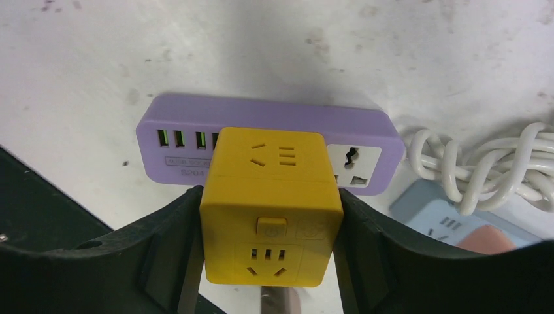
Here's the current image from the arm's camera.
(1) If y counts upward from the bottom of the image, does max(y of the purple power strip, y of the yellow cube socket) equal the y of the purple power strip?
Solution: Yes
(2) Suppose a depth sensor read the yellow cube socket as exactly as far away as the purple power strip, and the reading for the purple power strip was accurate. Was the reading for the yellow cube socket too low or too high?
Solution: Too high
